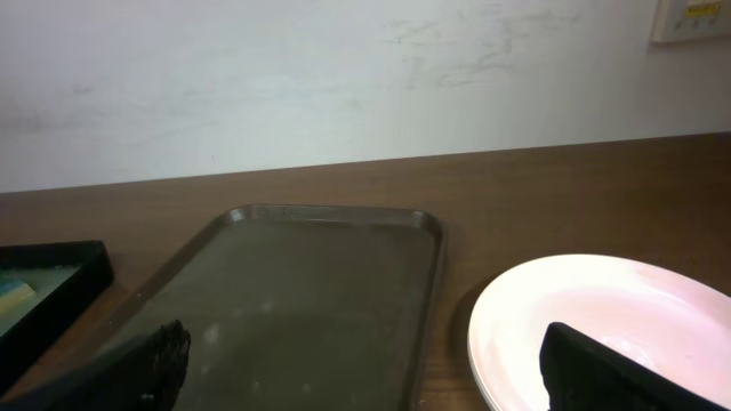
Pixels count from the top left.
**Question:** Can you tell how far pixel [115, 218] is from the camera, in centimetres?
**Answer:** 56.5

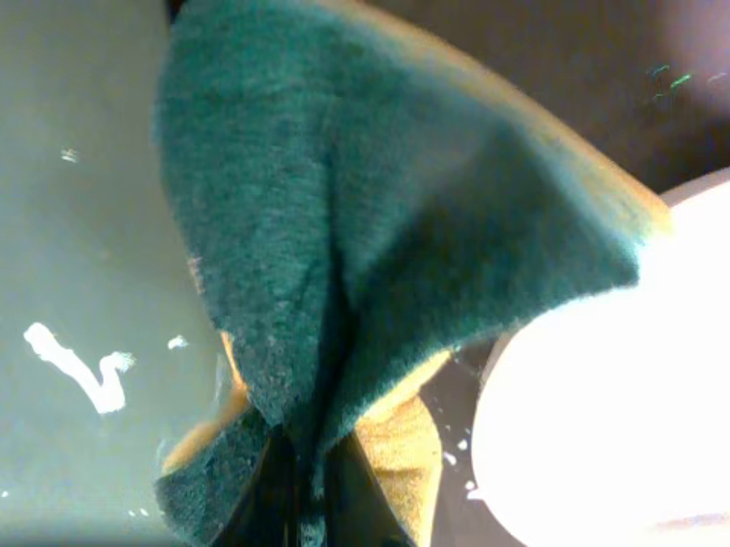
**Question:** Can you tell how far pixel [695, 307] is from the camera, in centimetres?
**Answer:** 17.1

